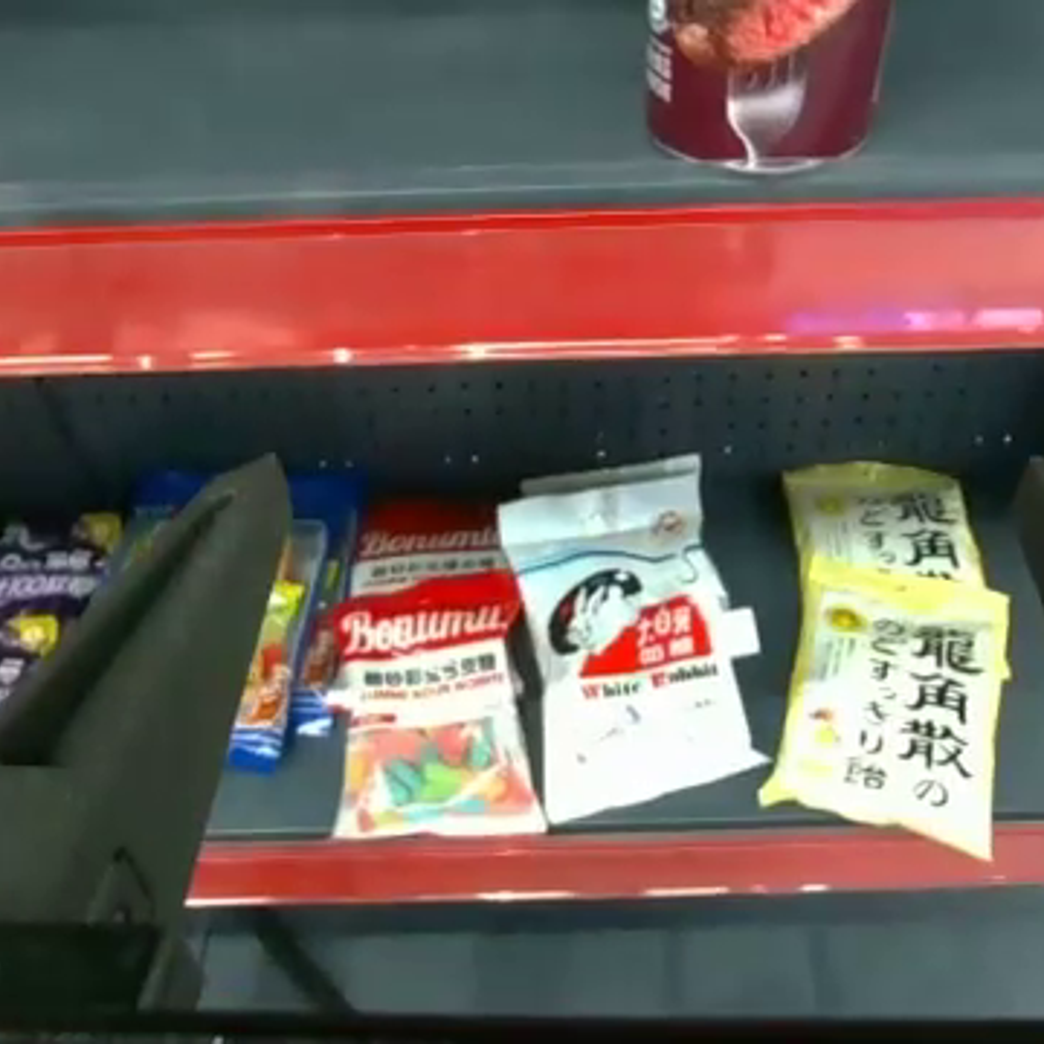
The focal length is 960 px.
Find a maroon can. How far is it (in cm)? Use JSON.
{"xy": [769, 73], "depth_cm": 24.8}
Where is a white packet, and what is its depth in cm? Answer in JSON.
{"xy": [636, 642], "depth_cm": 61.3}
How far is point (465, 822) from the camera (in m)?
0.573
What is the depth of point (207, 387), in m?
0.693
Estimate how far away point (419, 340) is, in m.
0.274
